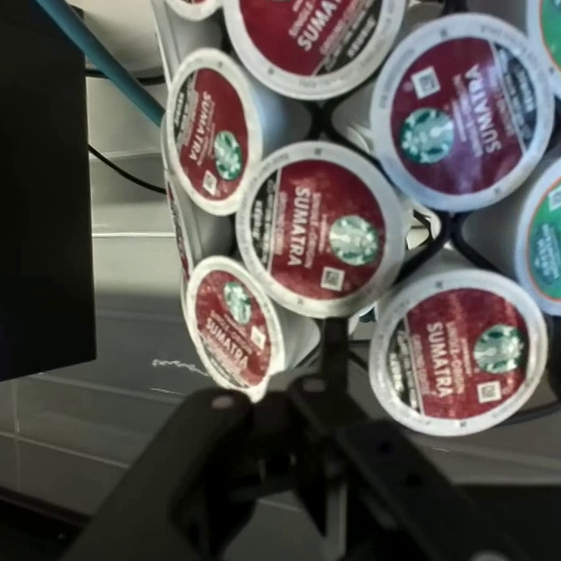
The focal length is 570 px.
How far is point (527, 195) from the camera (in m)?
0.160
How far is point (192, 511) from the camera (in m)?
0.088
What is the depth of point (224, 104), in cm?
17.0
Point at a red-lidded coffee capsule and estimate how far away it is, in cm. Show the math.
Pixel: (461, 354)
Edges: (369, 360), (548, 344)
Size in pixels = √((548 − 369)² + (360 − 344)²) = 180 px
Actual size ≈ 5.0 cm
Distance = focal length × actual size / size in pixels = 570 × 5.0 / 180 = 15.8 cm
